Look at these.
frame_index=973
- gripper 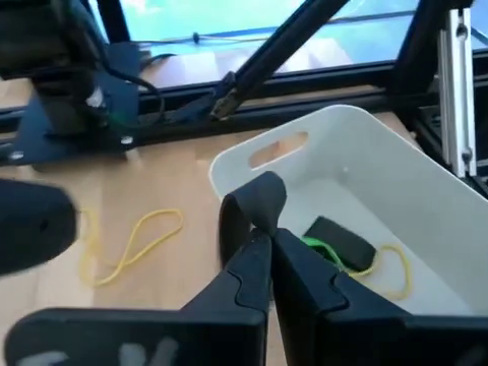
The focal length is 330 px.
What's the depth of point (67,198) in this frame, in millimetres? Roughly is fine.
141 millimeters.
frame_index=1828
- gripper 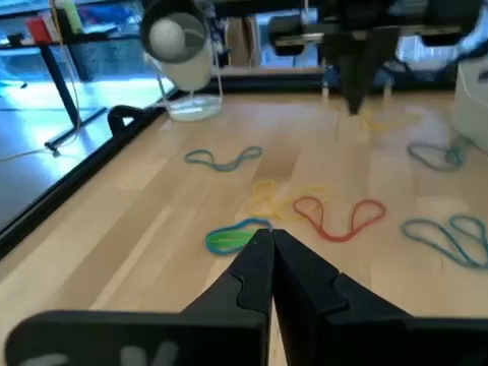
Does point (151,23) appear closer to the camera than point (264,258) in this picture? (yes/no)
No.
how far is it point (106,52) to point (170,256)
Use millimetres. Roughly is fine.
3792 millimeters.
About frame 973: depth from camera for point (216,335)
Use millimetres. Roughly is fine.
34 millimeters.
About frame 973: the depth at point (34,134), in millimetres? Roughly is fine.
315 millimeters.
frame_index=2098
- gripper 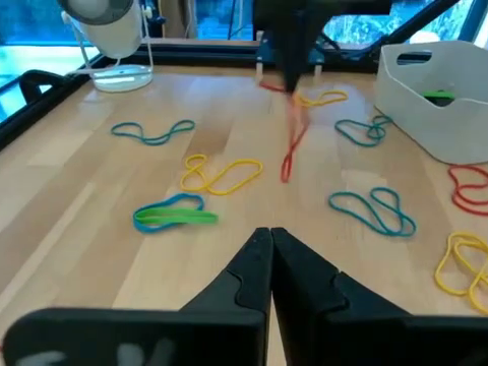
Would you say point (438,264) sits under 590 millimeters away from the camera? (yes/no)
Yes.
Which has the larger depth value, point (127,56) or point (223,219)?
Point (127,56).
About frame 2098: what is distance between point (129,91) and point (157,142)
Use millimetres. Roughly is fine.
187 millimeters.
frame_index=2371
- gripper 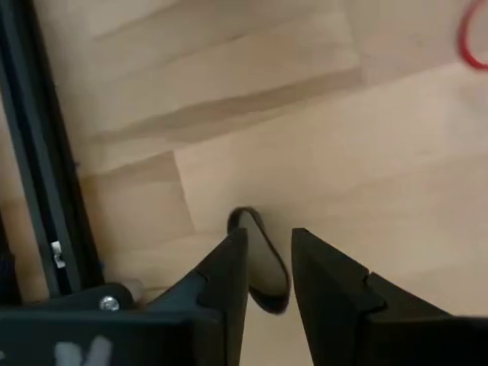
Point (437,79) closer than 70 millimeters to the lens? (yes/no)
No.
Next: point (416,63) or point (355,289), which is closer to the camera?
Point (355,289).
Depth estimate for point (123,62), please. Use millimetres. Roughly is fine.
174 millimeters.
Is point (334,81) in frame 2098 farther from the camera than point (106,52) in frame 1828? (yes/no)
No.
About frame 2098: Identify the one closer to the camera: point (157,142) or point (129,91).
Point (157,142).
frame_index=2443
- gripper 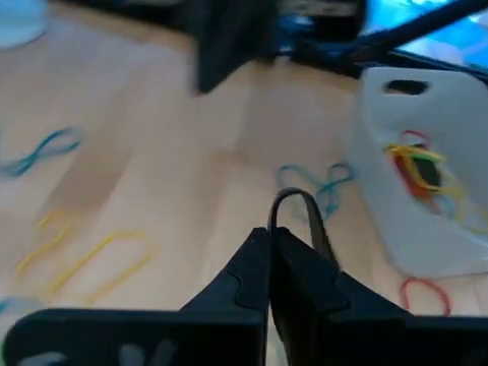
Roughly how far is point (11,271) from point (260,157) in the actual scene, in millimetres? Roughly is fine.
233 millimeters.
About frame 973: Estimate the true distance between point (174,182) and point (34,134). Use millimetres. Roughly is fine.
149 millimeters.
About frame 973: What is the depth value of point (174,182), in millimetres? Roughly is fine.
309 millimeters.
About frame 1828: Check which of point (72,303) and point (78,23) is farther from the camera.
Point (78,23).
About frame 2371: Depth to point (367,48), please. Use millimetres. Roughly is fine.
163 millimeters.
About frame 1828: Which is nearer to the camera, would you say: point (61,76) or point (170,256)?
Point (170,256).
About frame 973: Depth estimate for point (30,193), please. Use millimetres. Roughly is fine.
120 millimeters.
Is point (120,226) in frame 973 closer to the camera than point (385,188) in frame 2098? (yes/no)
Yes.
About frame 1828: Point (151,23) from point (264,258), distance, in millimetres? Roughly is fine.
521 millimeters.
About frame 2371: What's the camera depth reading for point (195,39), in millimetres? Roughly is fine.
171 millimeters.
